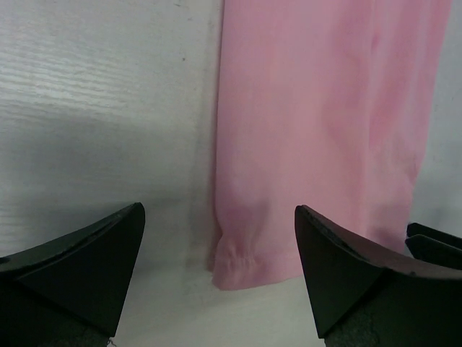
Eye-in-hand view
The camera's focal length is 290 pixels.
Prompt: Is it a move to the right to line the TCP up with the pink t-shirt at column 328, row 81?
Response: yes

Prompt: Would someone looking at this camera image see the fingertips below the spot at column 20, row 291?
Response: no

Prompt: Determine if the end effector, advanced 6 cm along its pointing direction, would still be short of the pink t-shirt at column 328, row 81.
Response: yes

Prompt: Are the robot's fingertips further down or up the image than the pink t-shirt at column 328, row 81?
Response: down

